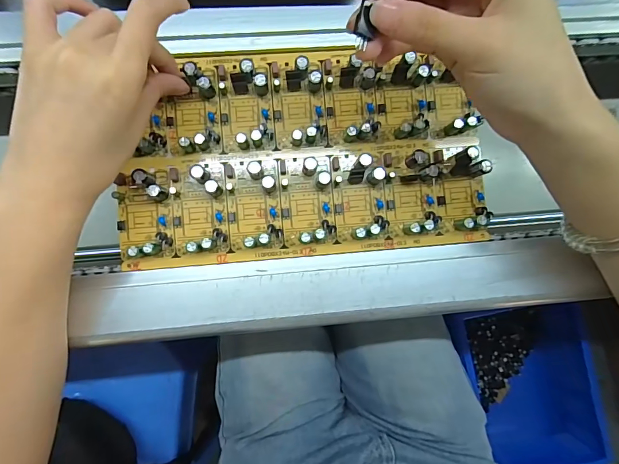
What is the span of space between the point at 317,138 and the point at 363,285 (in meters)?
0.111

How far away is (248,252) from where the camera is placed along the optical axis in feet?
0.907

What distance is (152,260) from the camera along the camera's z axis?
0.272m

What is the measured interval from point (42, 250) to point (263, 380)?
0.283m

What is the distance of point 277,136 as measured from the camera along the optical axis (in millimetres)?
279

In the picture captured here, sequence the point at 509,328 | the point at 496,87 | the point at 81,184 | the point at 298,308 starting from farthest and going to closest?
the point at 509,328
the point at 298,308
the point at 81,184
the point at 496,87

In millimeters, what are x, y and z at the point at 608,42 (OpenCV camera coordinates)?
(236, -149, 298)

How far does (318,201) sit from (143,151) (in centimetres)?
12.9

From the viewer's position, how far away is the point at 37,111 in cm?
19.4

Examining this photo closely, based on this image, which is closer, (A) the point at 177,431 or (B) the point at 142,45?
(B) the point at 142,45

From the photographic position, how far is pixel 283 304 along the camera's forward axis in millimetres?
266

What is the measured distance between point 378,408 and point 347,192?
0.316 meters

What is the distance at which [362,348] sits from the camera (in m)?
0.455

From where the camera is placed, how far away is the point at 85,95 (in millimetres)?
189

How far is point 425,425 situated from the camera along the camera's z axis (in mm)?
444

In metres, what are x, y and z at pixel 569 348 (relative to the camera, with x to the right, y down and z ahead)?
(0.670, 0.298, 0.987)

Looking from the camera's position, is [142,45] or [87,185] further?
[87,185]

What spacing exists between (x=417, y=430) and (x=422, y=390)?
0.046 m

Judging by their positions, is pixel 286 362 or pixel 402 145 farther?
pixel 286 362

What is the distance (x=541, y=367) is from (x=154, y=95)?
1.210m

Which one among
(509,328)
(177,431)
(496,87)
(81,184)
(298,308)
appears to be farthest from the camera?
(509,328)

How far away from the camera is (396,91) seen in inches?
11.24

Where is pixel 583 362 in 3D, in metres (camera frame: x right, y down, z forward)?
(0.686, 0.327, 0.962)
